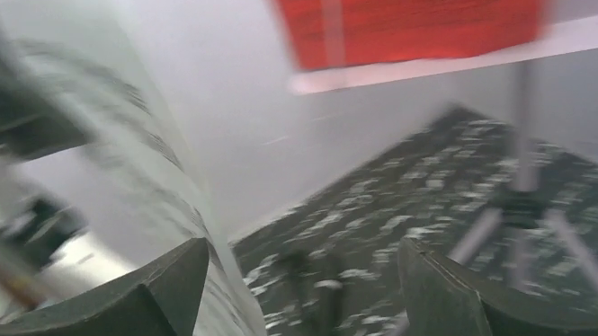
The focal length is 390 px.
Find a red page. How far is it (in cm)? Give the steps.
Position in the image: (411, 16)
Endpoints: (285, 22), (539, 22)
Size in the image = 539 - 285 = 254 px
True size ≈ 19.9 cm
Distance from the camera = focal length × true size / size in the image = 390 × 19.9 / 254 = 30.6 cm
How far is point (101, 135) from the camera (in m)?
0.227
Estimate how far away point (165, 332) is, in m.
0.104
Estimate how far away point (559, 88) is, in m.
0.721
